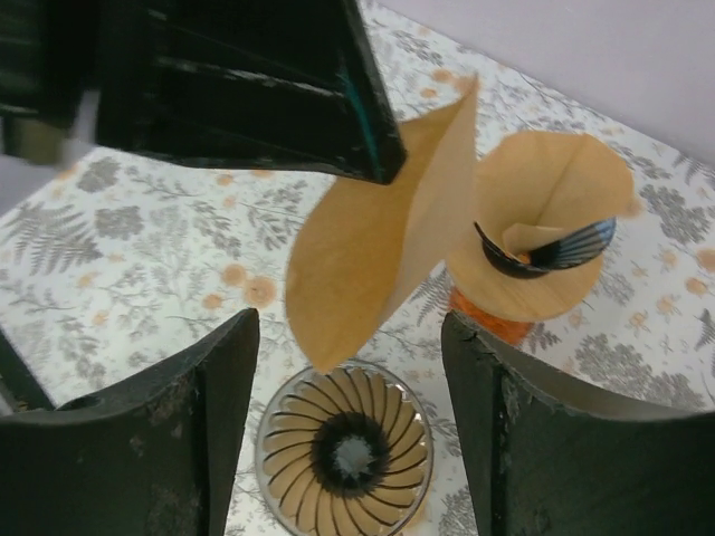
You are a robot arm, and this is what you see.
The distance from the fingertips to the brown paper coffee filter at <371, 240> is 3 centimeters.
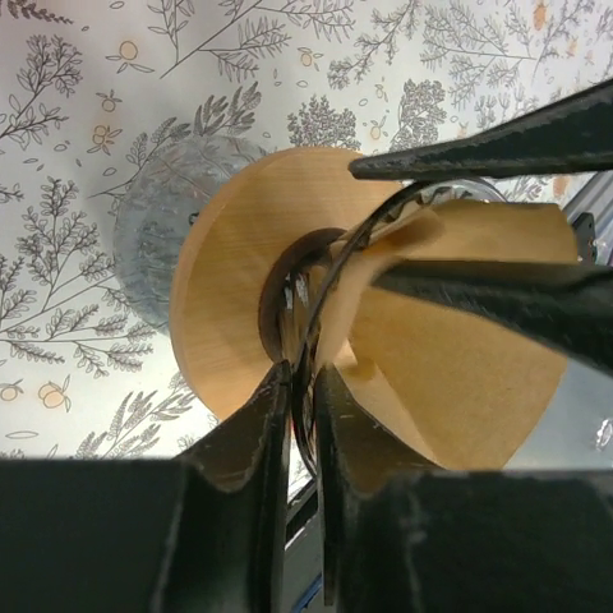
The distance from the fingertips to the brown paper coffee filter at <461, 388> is 6 centimeters.
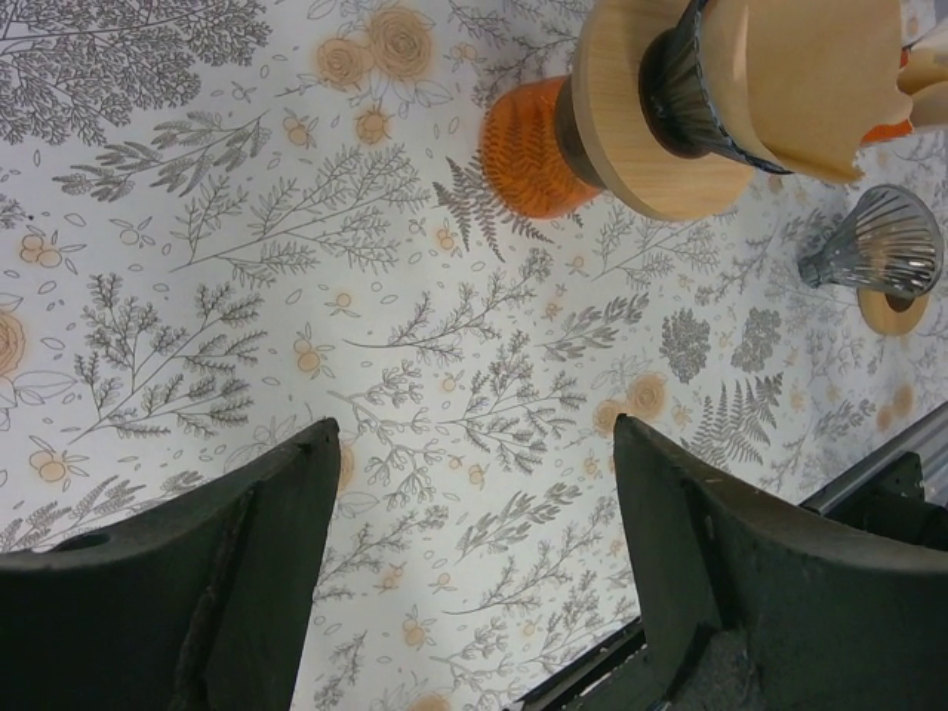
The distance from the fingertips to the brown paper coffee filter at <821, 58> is 22 centimeters.
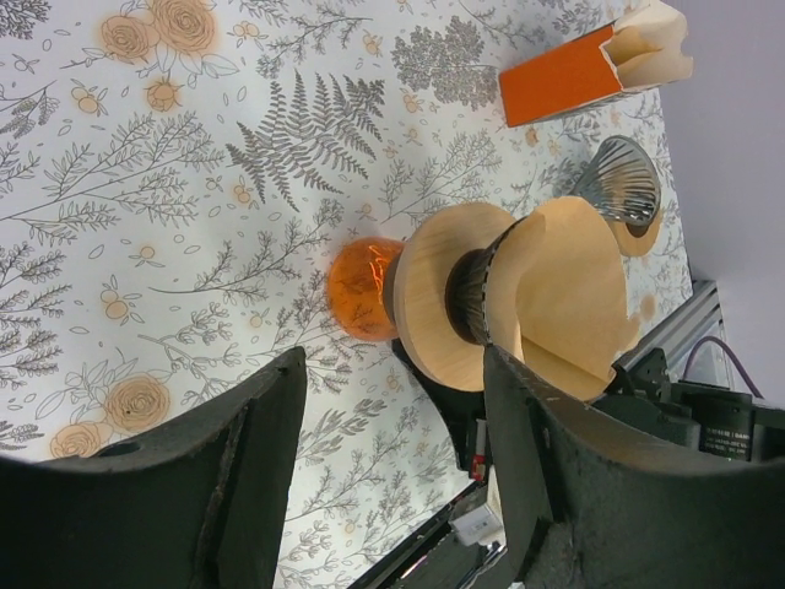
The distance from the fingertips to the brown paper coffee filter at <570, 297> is 15 centimeters.
